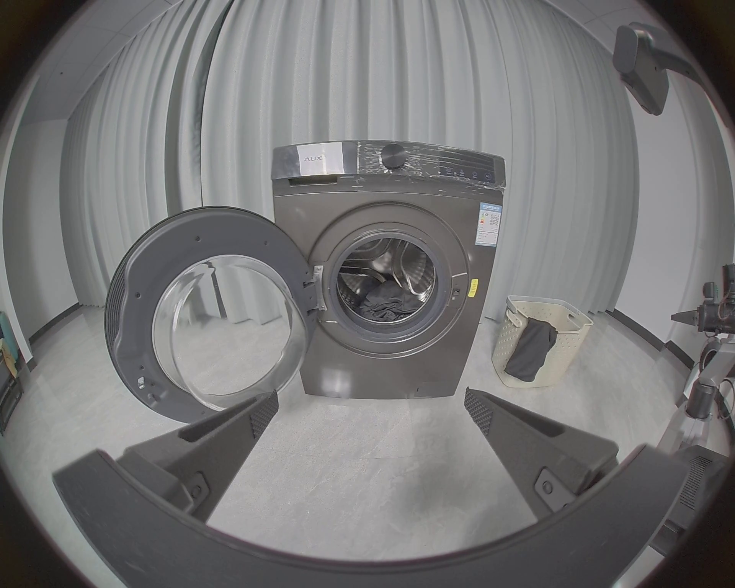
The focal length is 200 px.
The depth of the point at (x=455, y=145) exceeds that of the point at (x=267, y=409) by 0.74 m.
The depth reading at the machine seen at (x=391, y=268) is 0.79 m.
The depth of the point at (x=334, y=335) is 0.60 m.
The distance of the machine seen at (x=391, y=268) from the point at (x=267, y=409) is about 0.74 m.
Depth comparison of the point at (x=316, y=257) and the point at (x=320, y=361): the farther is the point at (x=320, y=361).
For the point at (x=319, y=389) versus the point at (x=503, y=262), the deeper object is the point at (x=503, y=262).
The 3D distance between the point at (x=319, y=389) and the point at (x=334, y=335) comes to 0.26 m.
